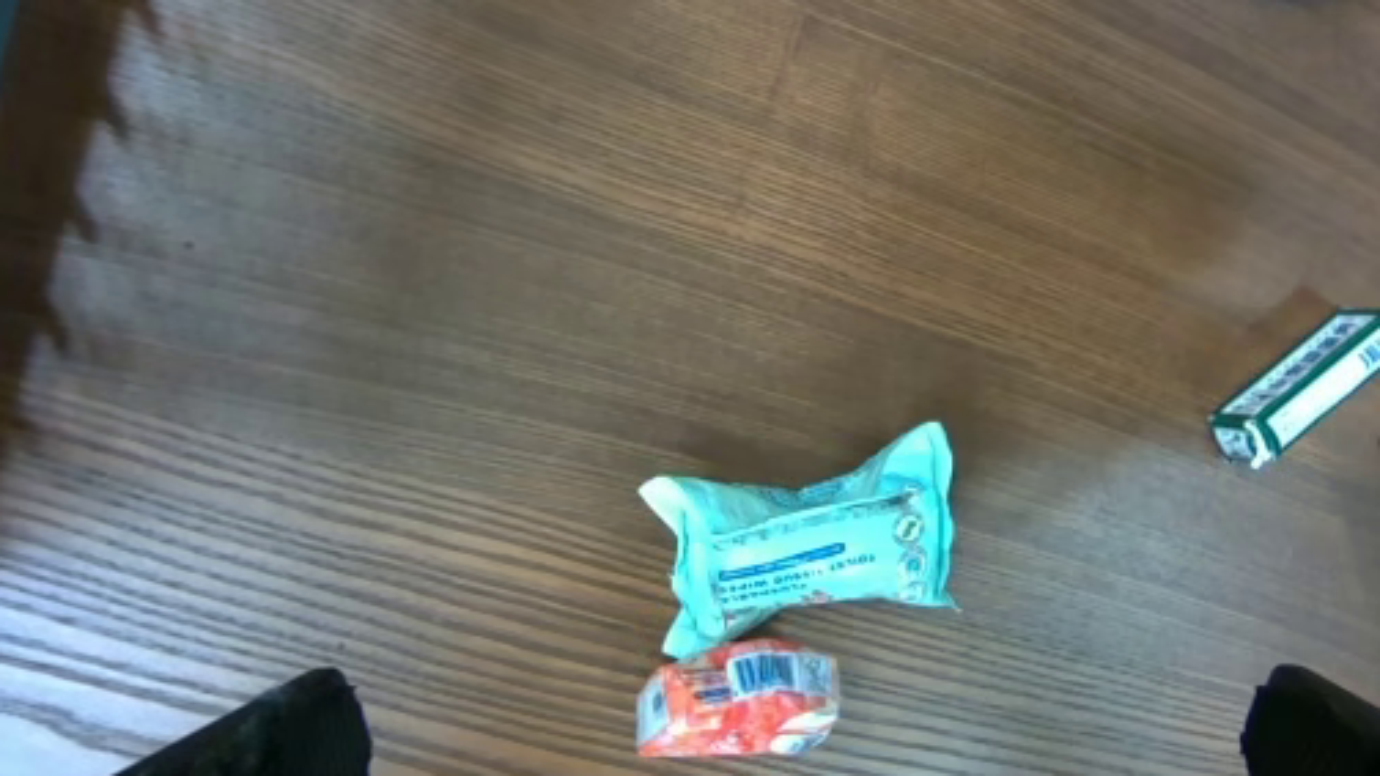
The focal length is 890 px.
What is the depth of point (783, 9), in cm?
35.2
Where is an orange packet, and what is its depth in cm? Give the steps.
Pixel: (733, 703)
Edges: (640, 697), (835, 697)
Apparent size = 835 − 640 = 195 px
Real size ≈ 7.3 cm
Distance from the camera = focal length × real size ÷ apparent size = 890 × 7.3 ÷ 195 = 33.3 cm
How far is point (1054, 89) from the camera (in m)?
0.39
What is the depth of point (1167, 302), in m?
0.42
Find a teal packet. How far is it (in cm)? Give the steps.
Pixel: (843, 538)
Edges: (676, 564), (951, 512)
Apparent size = √((951 − 676)² + (564 − 512)²) = 280 px
Real size ≈ 10.8 cm
Distance from the camera = focal length × real size ÷ apparent size = 890 × 10.8 ÷ 280 = 34.3 cm
